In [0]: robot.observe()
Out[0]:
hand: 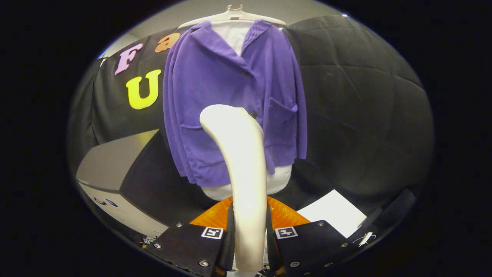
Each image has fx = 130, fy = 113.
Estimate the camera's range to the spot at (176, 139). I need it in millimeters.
Roughly 295 millimetres from the viewpoint.
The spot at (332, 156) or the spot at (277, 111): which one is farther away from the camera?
It would be the spot at (332, 156).
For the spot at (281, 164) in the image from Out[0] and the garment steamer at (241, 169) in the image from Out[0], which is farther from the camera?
It would be the spot at (281, 164) in the image from Out[0].
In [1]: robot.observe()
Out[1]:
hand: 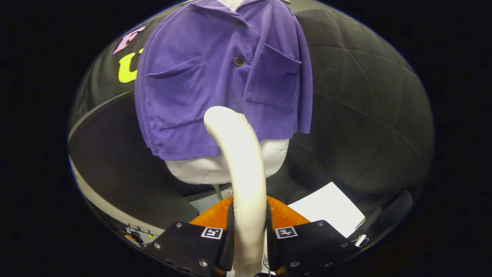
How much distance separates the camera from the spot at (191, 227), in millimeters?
It's 64 millimetres away.
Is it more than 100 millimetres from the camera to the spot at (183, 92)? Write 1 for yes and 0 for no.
1
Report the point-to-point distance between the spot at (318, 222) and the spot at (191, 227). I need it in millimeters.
~94 millimetres
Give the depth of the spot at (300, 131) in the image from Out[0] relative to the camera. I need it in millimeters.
Roughly 369 millimetres.
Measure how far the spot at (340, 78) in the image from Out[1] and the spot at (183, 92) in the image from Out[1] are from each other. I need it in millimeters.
617 millimetres or so.
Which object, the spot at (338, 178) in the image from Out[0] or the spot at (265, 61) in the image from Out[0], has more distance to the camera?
It would be the spot at (338, 178) in the image from Out[0].
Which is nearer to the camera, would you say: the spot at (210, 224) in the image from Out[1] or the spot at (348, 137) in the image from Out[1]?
The spot at (210, 224) in the image from Out[1] is closest.
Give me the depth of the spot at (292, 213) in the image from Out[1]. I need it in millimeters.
I'd say 94 millimetres.
